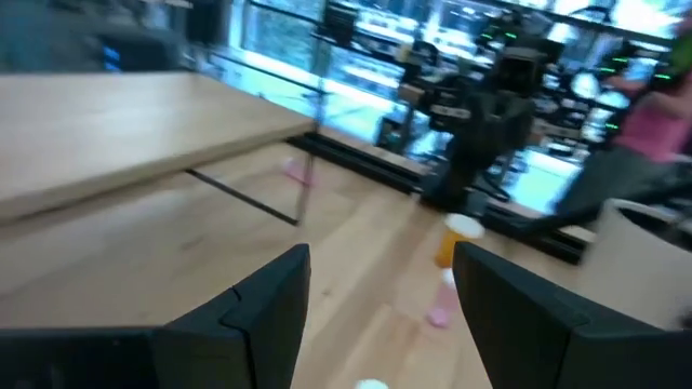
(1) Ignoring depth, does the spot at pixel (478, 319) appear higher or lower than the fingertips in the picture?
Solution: lower
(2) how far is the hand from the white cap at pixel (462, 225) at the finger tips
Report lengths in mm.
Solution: approximately 365 millimetres
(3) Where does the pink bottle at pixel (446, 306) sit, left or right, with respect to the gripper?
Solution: right
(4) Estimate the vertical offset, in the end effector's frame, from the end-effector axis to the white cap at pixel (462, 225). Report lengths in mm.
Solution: down 131 millimetres
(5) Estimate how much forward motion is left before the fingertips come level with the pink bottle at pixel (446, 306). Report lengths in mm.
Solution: approximately 234 millimetres
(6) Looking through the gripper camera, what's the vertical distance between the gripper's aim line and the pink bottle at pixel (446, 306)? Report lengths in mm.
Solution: down 195 millimetres
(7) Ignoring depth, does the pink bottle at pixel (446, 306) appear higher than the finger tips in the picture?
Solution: no
